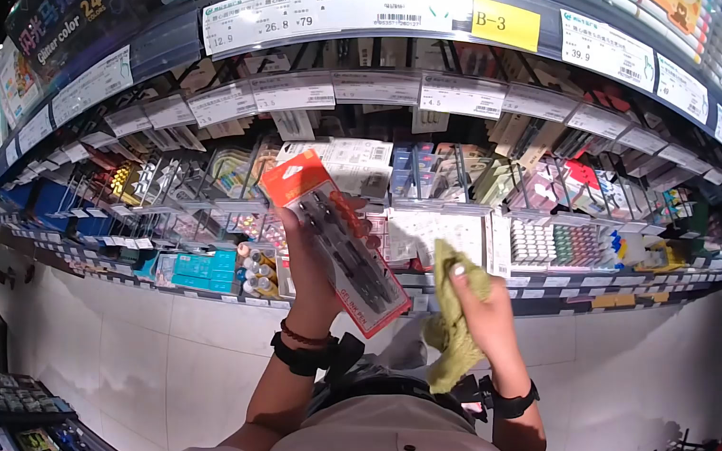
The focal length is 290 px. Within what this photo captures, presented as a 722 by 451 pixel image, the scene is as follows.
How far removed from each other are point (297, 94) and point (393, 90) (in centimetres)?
8.9

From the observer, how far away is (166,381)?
124.1 centimetres

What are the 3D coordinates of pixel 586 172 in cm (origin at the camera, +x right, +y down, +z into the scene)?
(51.1, -13.3, 51.2)

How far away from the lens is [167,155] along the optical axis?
63.9cm

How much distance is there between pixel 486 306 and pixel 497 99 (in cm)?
20.3

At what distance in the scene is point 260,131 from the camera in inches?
24.15

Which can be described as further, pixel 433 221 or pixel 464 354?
pixel 433 221

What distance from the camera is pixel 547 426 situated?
1.09 m

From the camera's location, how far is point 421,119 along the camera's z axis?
478 millimetres

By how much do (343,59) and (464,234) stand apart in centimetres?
49.9

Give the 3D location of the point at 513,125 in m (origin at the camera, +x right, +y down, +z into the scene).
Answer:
(0.242, -0.164, 0.402)

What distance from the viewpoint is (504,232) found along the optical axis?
27.66 inches

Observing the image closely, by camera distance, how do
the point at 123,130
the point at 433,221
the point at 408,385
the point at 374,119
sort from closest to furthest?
1. the point at 123,130
2. the point at 408,385
3. the point at 374,119
4. the point at 433,221

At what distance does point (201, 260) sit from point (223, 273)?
0.15m

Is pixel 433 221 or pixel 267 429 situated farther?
pixel 433 221

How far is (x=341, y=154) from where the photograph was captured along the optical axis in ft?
1.66

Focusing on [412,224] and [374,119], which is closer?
[374,119]

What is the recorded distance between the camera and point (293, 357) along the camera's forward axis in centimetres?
29.7

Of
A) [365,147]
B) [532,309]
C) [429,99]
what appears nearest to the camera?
[429,99]

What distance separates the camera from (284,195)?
0.30 meters

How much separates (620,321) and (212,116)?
2084mm

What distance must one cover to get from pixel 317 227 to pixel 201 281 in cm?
118.3

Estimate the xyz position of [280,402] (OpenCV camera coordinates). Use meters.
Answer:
(-0.101, 0.216, 0.304)
